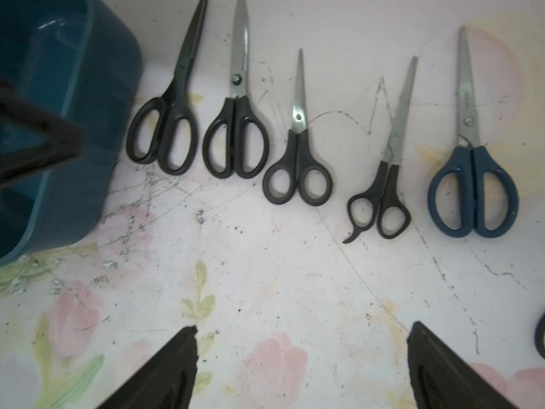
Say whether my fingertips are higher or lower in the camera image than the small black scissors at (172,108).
lower

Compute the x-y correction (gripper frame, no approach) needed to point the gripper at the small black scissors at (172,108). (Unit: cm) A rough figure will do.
13 cm left, then 6 cm up

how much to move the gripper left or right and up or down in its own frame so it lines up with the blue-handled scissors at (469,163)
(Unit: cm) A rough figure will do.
14 cm right, then 3 cm up

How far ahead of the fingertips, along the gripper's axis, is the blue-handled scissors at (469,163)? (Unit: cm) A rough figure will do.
13 cm

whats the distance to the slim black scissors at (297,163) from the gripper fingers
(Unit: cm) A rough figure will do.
15 cm

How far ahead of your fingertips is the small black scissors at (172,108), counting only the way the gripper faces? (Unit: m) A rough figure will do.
0.19 m

